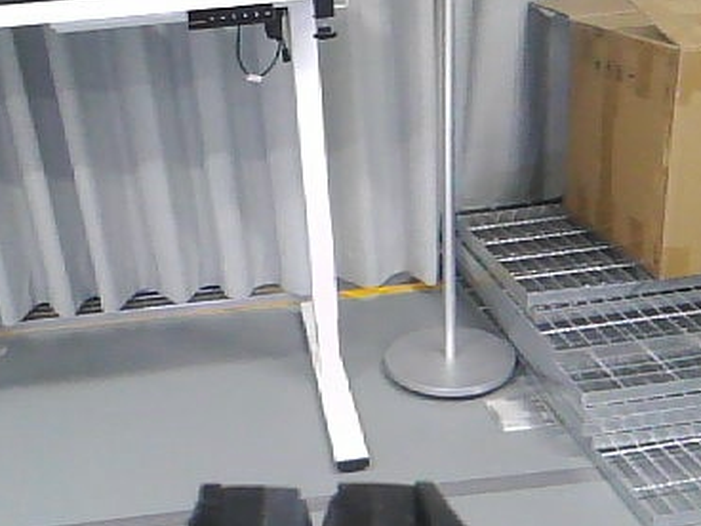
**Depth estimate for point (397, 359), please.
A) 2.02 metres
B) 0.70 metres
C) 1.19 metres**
A) 2.02 metres

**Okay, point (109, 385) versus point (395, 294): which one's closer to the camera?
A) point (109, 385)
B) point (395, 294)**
A) point (109, 385)

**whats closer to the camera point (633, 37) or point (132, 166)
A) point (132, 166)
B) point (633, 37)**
B) point (633, 37)

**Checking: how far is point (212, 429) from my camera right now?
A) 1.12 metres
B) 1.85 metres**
B) 1.85 metres

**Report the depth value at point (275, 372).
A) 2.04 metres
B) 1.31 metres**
A) 2.04 metres

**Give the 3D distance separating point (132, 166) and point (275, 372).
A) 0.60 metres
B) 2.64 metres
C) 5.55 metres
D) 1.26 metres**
A) 0.60 metres

